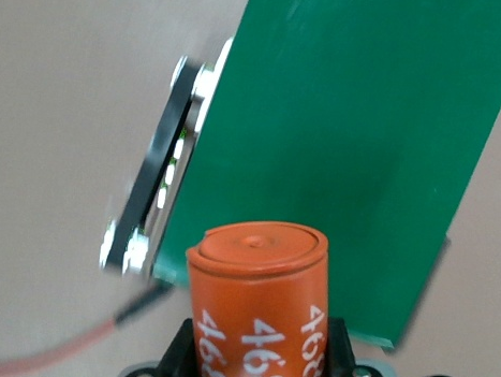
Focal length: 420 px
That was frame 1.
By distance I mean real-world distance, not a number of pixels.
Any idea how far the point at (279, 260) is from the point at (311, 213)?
My estimate is 11.4 cm.
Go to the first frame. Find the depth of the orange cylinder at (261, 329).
It's roughly 11.6 cm from the lens.
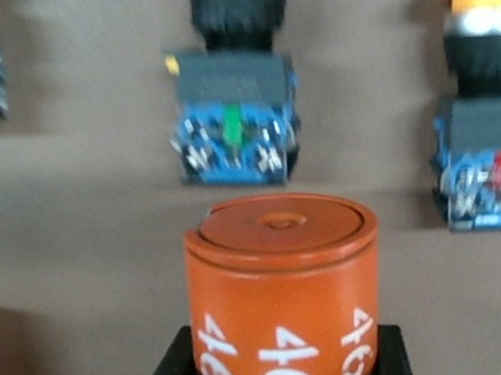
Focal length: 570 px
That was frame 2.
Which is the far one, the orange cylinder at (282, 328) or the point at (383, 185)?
The point at (383, 185) is the farther one.
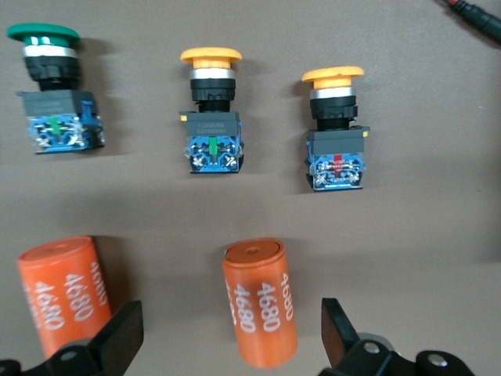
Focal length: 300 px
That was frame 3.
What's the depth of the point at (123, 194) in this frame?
Close to 23.1 cm.
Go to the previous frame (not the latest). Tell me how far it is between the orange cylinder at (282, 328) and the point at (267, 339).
approx 0.4 cm
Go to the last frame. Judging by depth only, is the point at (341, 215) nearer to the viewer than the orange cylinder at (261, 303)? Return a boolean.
false
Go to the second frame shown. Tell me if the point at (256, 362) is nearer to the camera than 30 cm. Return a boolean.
true
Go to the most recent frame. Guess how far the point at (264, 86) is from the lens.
It's about 21.4 cm away.
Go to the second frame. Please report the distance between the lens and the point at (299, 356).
The point at (299, 356) sits about 11.9 cm away.
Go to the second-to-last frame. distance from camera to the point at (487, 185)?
16.4 cm, roughly.
